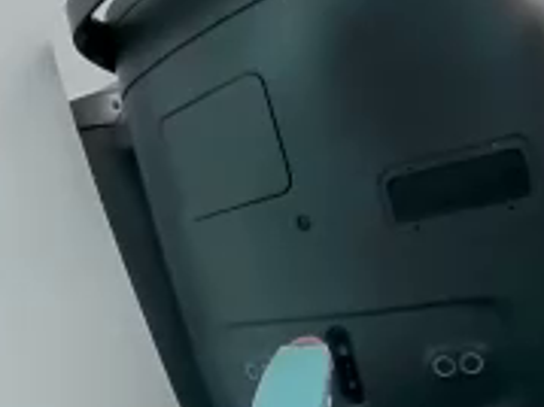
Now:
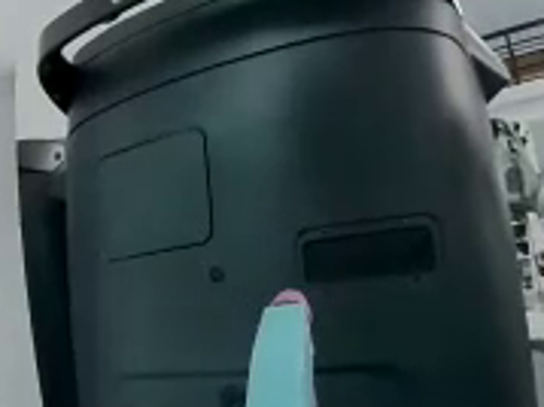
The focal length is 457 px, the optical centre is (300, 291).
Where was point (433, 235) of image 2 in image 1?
[524, 157]
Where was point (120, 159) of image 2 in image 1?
[180, 117]
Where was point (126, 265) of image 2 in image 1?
[211, 222]
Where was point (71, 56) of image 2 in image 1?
[103, 17]
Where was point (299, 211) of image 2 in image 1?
[377, 147]
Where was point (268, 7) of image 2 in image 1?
out of view
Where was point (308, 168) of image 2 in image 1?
[380, 100]
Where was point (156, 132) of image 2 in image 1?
[211, 82]
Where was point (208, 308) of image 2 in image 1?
[300, 255]
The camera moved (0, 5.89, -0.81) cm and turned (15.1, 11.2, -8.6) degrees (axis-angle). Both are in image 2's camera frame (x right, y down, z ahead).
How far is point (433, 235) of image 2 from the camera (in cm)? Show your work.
In image 1: (524, 157)
Lens distortion: too large to triangulate
Depth by eye ≈ 38.8 cm
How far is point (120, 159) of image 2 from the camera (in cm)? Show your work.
In image 1: (180, 117)
Lens distortion: too large to triangulate
Depth by eye ≈ 48.4 cm
